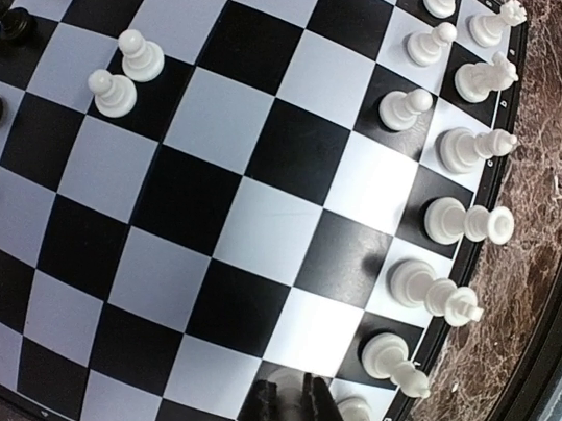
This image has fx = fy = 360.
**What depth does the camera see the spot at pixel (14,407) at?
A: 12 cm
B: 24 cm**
A

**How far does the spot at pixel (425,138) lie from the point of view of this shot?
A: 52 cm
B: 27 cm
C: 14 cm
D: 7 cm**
C

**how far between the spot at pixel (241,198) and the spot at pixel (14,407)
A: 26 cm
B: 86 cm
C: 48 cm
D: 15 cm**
D

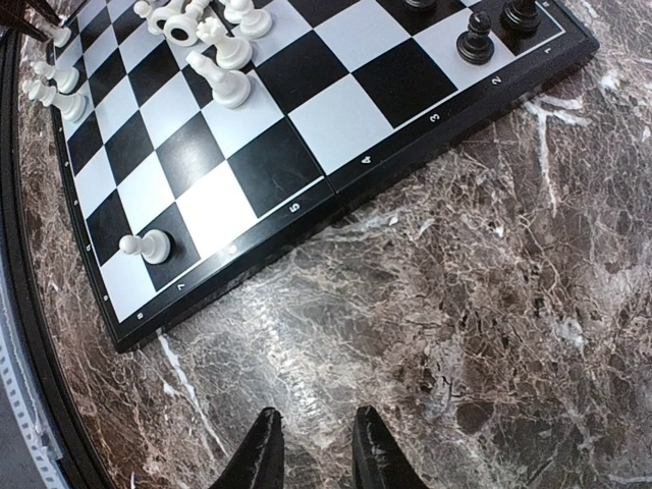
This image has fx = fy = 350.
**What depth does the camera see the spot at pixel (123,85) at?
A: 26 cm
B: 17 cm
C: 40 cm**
B

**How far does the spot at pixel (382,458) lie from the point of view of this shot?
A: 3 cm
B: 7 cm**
B

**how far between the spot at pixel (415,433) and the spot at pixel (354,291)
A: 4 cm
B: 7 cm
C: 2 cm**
B

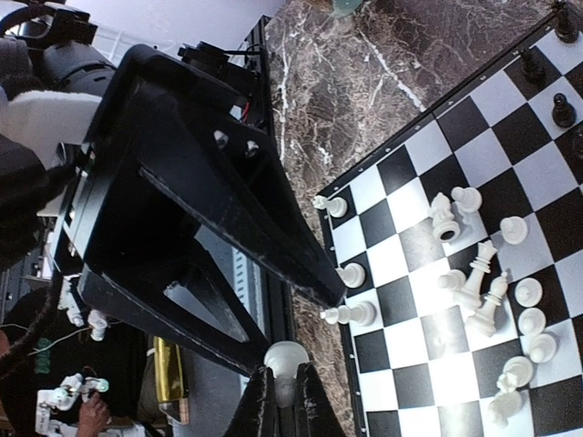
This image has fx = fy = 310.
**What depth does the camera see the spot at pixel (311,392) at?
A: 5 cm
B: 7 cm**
B

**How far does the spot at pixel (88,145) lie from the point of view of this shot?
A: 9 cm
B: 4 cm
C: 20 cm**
A

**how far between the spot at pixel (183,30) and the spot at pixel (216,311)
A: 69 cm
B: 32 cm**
A

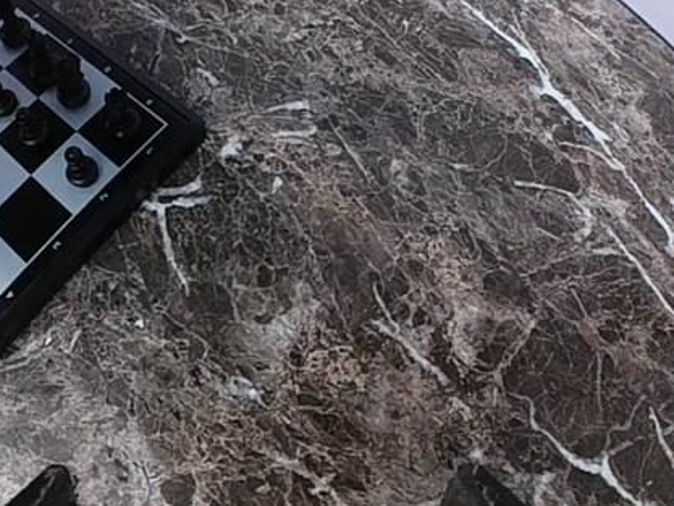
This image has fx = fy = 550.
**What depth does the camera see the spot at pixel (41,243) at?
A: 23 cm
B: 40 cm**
A

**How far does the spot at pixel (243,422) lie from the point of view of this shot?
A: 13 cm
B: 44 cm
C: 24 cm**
C

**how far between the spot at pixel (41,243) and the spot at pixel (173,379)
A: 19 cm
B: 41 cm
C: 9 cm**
C

